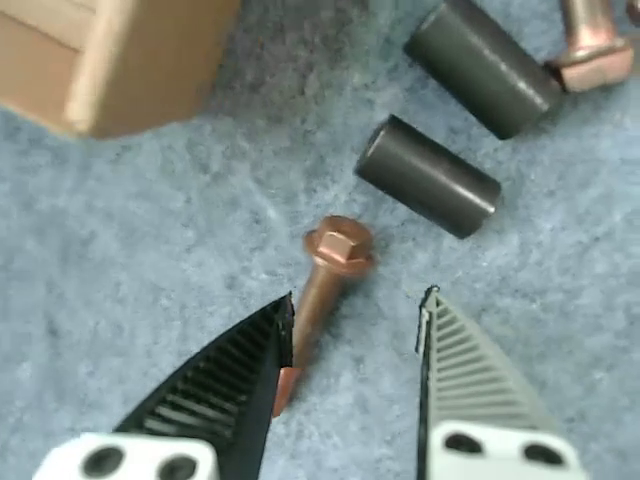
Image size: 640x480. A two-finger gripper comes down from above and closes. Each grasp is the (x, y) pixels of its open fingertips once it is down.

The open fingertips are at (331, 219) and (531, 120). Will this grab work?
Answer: No

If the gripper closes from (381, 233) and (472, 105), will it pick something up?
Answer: No

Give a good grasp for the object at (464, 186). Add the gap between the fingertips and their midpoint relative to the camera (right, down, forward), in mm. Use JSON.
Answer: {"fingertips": [[334, 114], [505, 234]], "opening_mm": 57, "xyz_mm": [27, -17, 121]}

